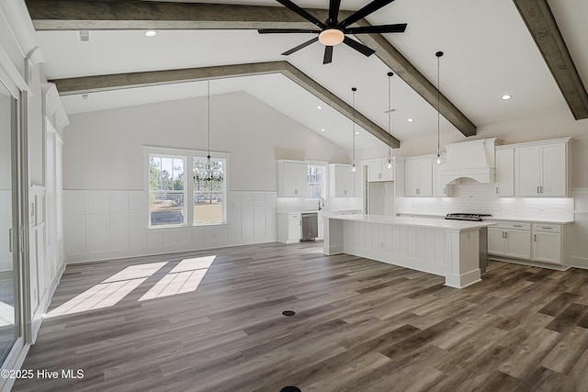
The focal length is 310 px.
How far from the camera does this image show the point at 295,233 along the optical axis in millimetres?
8586

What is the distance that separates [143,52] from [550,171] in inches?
280

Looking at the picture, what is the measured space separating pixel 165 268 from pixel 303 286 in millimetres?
2745

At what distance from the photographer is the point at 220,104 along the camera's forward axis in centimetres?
783

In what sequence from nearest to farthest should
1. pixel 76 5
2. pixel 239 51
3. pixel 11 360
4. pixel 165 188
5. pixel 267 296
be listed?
pixel 11 360 → pixel 76 5 → pixel 267 296 → pixel 239 51 → pixel 165 188

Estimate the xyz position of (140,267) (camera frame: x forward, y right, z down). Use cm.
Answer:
(573, -284, 132)

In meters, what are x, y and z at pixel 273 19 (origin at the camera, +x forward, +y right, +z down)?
(4.14, -0.28, -2.36)

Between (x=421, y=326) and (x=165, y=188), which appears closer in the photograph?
(x=421, y=326)

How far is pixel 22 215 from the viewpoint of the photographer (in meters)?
2.63

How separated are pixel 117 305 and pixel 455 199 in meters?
7.30

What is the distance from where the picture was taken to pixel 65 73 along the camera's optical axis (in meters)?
4.27

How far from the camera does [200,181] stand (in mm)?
7605

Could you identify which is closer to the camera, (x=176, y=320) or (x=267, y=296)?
(x=176, y=320)

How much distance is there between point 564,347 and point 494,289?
1.68m

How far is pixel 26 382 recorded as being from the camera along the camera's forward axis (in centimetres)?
229

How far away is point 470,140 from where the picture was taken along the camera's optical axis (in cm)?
700

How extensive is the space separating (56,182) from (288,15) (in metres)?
4.43

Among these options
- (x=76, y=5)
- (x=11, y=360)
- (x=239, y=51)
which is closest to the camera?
(x=11, y=360)

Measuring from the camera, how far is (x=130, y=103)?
21.2 ft

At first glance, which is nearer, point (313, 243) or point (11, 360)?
point (11, 360)

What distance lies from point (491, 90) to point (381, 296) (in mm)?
4428

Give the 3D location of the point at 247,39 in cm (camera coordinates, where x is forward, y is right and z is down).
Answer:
(484, -72, -245)

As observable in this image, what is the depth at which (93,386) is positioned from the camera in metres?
2.23
